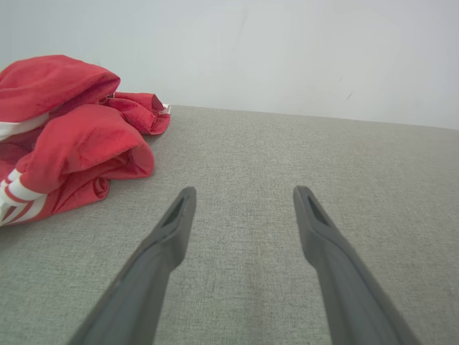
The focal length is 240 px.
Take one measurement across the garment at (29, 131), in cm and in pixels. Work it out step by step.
Actual size ≈ 12.4 cm
Edge pixels: (3, 70), (63, 212)
Size in pixels = √((63 - 3)² + (212 - 70)²) = 154 px
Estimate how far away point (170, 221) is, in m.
0.087
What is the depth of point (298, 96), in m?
0.605
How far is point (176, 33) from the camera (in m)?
0.526
